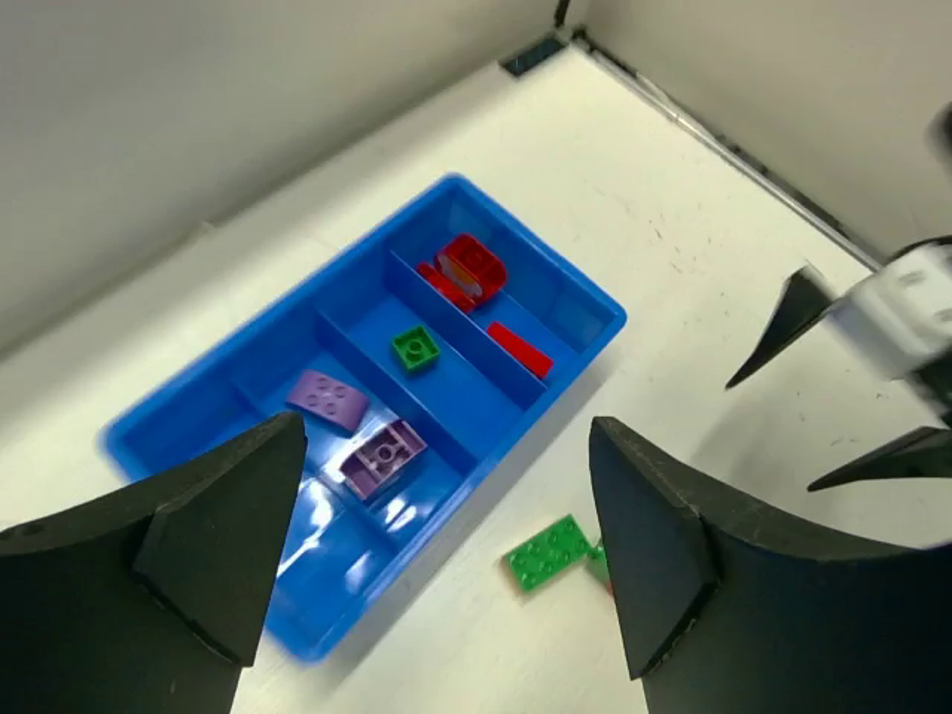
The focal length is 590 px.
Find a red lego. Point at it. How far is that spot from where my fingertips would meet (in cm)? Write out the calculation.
Where the fingertips would meet: at (443, 428), depth ≈ 14.9 cm
Red lego: at (530, 357), depth ≈ 49.8 cm
Ahead = object depth − fingertip depth = 49.8 − 14.9 = 34.9 cm
Right of the fingertips ≈ 6.1 cm
Down from the fingertips ≈ -2.1 cm
Straight-line distance = √(ahead² + right² + down²) = √(34.9² + 6.1² + (-2.1)²) = 35.5 cm
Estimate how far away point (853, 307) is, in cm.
25.3
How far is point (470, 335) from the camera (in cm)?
48.9
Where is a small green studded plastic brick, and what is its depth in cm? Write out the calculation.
Location: (560, 546)
Opposite edges: (514, 575), (581, 532)
Apparent size = √((581 − 514)² + (575 − 532)²) = 80 px
Real size ≈ 6.3 cm
Depth = focal length × real size ÷ apparent size = 590 × 6.3 ÷ 80 = 46.5 cm
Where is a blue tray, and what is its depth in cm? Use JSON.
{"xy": [470, 405], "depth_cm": 50.6}
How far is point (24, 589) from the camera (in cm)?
5.7
